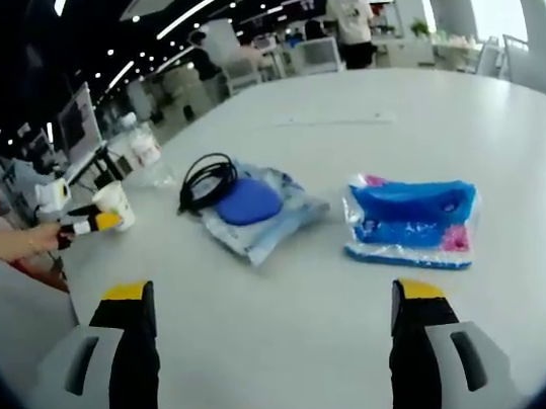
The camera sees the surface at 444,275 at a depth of 136 mm.
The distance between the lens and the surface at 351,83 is 614 mm.
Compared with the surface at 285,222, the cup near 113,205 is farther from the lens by 96 mm.
